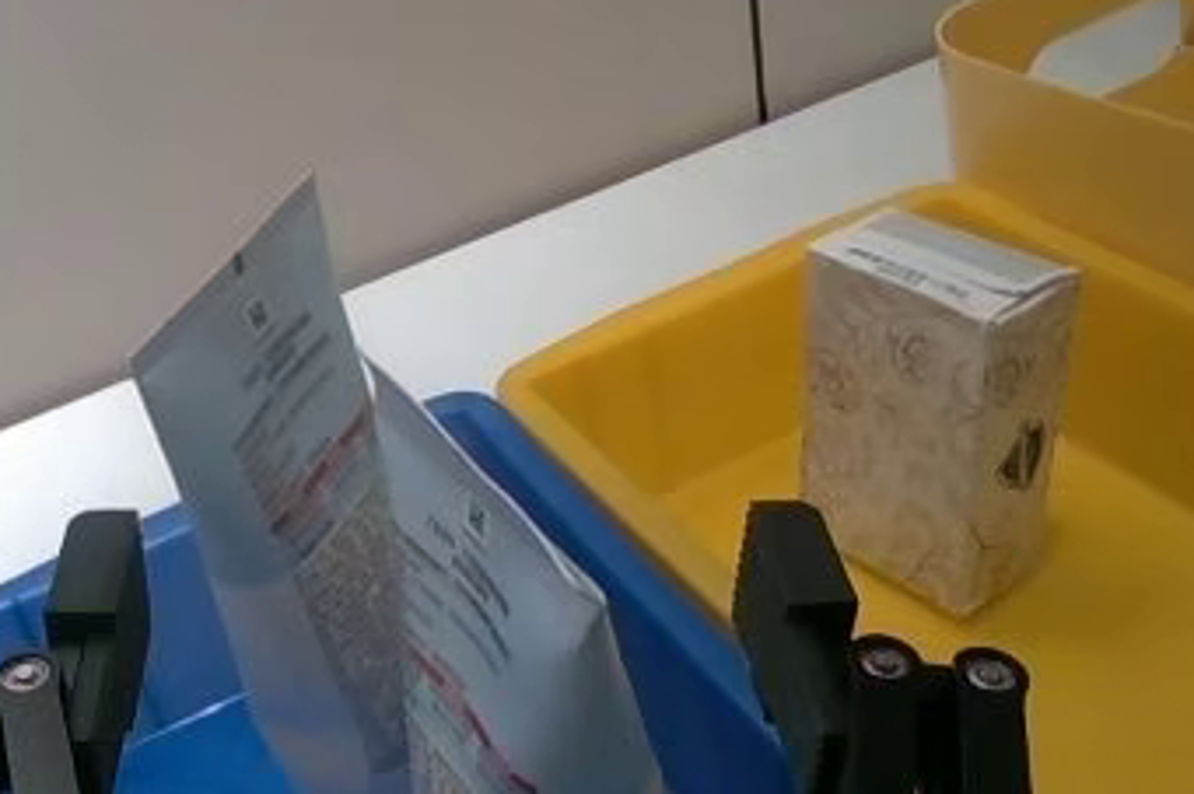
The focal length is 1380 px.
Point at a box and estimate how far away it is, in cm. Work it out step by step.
Location: (936, 327)
Opposite edges: (806, 397), (1056, 429)
Size in pixels = sqrt((1056 - 806)**2 + (429 - 397)**2) = 252 px
Actual size ~ 6.4 cm
Depth = focal length * actual size / size in pixels = 1380 * 6.4 / 252 = 35.0 cm
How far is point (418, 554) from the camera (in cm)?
23.3
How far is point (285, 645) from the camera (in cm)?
28.3
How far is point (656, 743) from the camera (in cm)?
32.3
